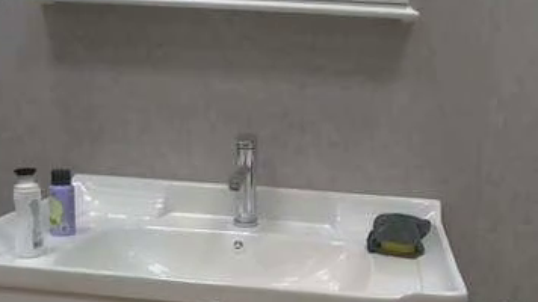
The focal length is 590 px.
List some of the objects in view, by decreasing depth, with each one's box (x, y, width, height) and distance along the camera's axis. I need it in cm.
silver faucet: [228, 134, 30, 92]; 112.9 cm
dark gray cloth: [367, 213, 65, 45]; 104.7 cm
purple bottle: [50, 169, 27, 68]; 101.5 cm
white bottle: [14, 168, 30, 90]; 90.4 cm

